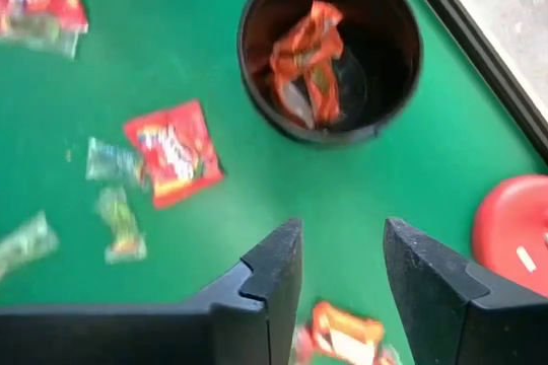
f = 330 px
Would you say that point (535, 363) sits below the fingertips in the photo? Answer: Yes.
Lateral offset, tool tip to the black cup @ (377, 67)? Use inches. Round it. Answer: Close to 2 in right.
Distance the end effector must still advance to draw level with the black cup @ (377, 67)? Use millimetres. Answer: The black cup @ (377, 67): 269 mm.
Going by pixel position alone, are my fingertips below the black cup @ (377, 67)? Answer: Yes.
